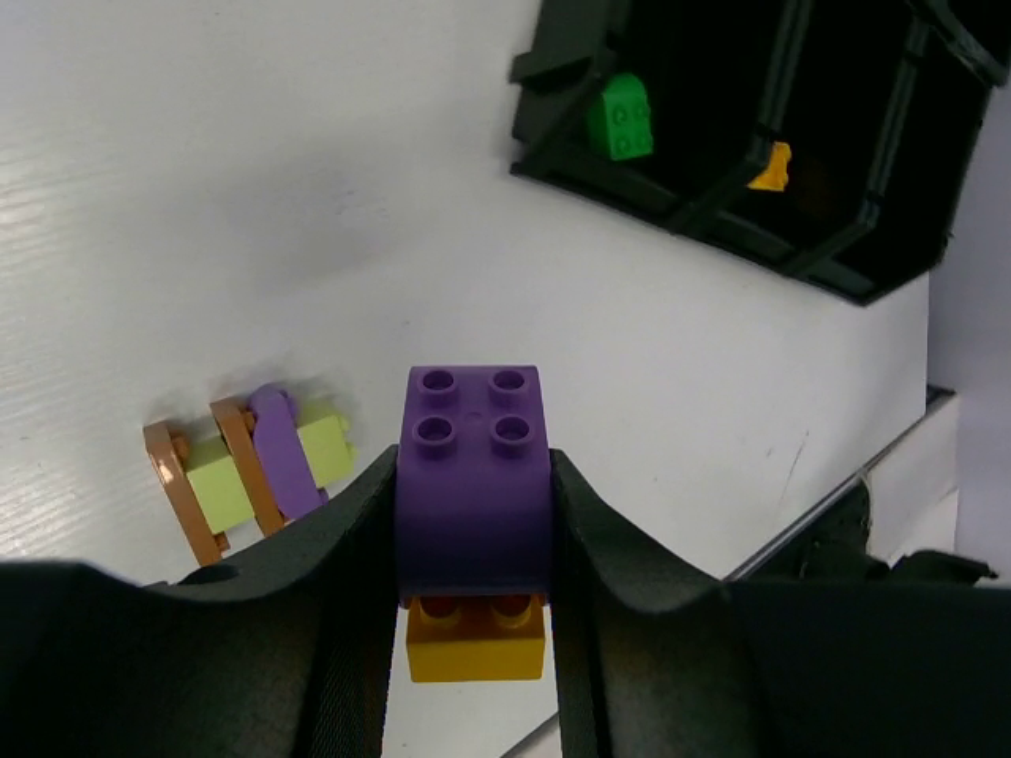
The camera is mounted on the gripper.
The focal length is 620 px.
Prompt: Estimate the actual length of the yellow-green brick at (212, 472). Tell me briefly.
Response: Approximately 41 mm.

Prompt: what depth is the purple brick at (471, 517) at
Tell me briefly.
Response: Approximately 120 mm.

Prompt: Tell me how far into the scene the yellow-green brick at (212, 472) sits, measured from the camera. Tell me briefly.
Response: Looks like 263 mm.

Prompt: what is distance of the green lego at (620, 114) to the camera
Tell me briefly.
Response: Around 349 mm.

